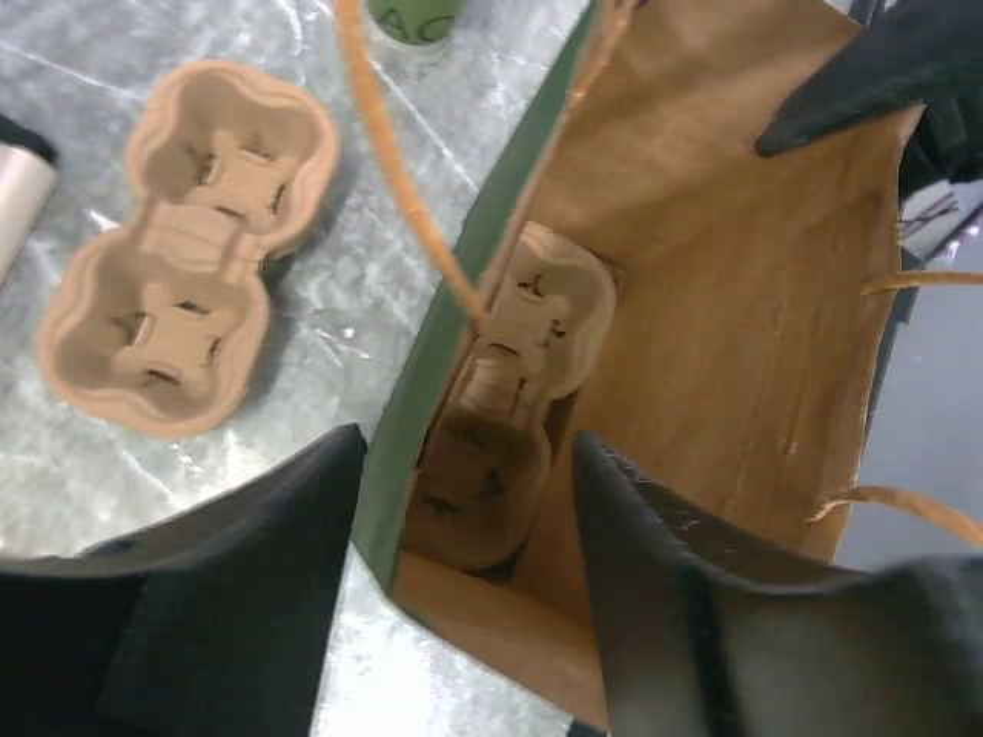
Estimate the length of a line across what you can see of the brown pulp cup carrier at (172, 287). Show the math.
Physical size: about 21.3 cm
Opposite edges: (117, 422), (262, 73)
Size in the image = sqrt((262 - 117)^2 + (422 - 73)^2) = 378 px
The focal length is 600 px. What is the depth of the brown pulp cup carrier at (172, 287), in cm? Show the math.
Depth = focal length * physical size / size in the image = 600 * 21.3 / 378 = 33.8 cm
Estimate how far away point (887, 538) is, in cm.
49.1
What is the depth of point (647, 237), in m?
0.34
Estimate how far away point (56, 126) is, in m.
0.37
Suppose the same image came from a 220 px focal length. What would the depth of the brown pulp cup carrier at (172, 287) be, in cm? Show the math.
Depth = focal length * physical size / size in the image = 220 * 21.3 / 378 = 12.4 cm
